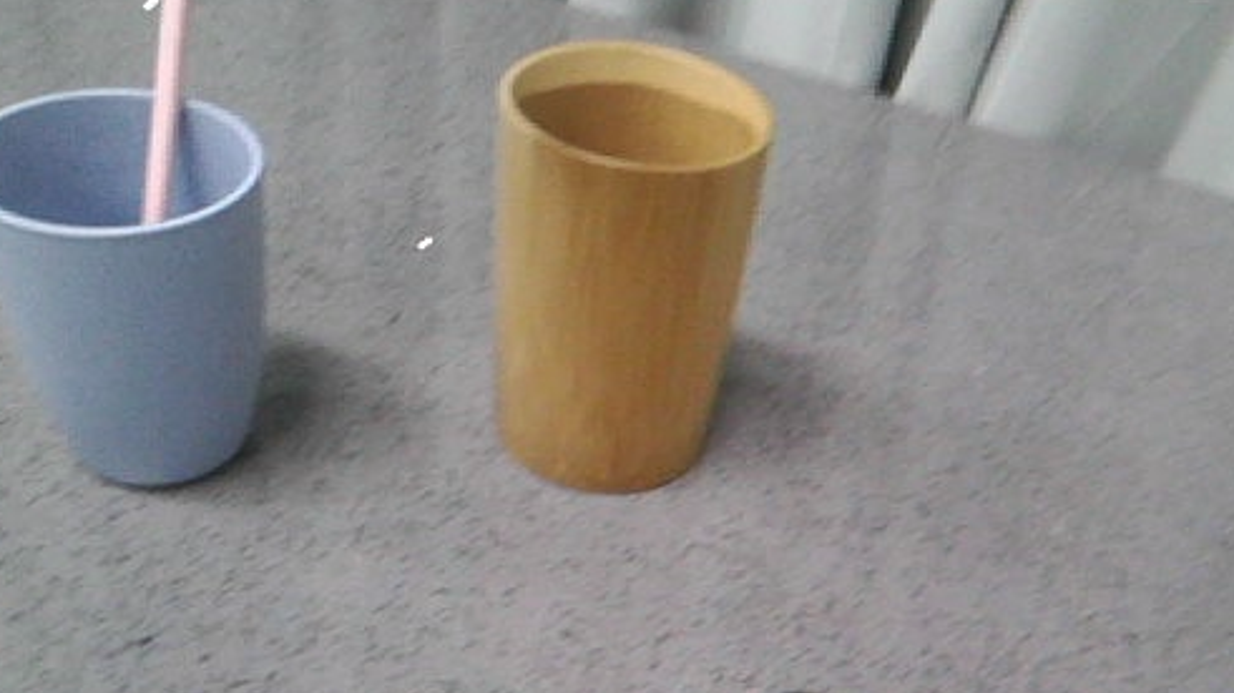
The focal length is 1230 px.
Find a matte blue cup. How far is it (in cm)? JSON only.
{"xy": [139, 322], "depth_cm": 34.5}
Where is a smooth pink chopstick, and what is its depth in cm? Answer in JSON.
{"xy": [159, 96], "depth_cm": 36.3}
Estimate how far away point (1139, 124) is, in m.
0.71
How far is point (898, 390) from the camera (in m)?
0.51
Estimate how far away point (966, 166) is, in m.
0.66
